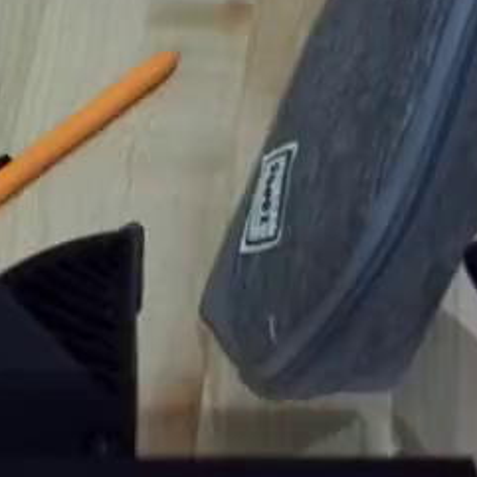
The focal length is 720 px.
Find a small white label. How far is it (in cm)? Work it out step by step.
Position in the image: (262, 230)
Endpoints: (257, 252), (284, 145)
Size in pixels = √((284 - 257)² + (252 - 145)²) = 110 px
Actual size ≈ 3.9 cm
Distance = focal length × actual size / size in pixels = 720 × 3.9 / 110 = 25.5 cm
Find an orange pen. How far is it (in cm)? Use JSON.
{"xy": [6, 175], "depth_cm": 28.3}
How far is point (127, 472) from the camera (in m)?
0.098
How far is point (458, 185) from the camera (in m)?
0.220
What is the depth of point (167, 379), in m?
0.264
